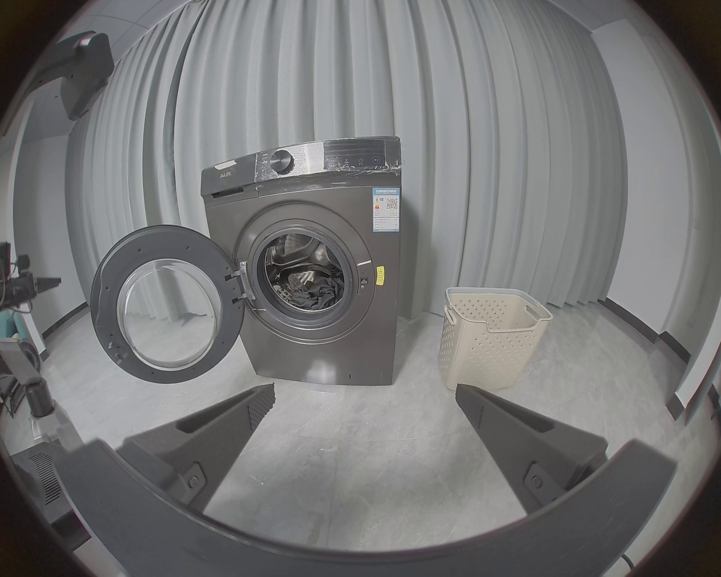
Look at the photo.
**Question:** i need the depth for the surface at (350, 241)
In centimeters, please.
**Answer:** 51.7 cm

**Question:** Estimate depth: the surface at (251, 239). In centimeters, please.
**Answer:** 53.0 cm

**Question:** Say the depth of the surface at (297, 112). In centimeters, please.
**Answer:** 73.3 cm

